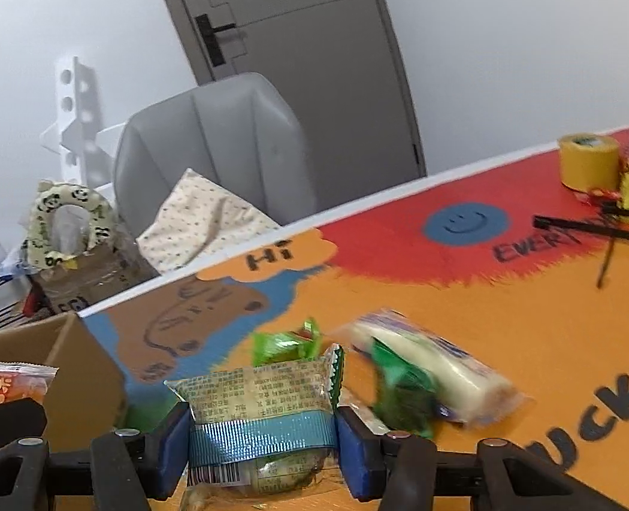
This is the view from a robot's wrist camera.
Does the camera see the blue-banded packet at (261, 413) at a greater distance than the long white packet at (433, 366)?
Nope
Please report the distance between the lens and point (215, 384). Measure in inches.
Looks like 5.2 in.
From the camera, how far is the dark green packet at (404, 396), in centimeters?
It's about 24.3 cm away.
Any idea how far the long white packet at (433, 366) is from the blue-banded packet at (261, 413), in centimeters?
15.6 cm
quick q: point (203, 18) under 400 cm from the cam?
Yep
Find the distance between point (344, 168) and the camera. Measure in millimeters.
About 2025 mm.
